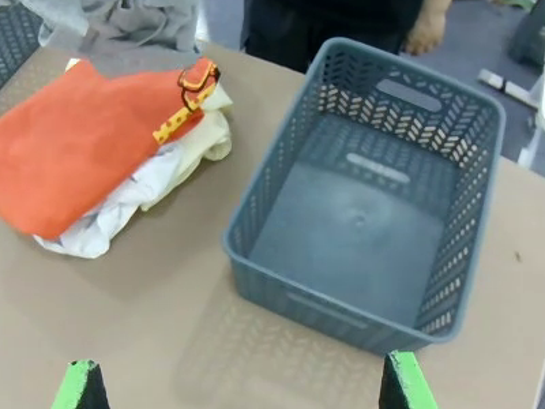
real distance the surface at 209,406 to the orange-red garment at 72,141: 0.311m
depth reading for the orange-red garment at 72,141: 0.495m
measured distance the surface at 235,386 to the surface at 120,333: 0.135m
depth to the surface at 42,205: 0.467m
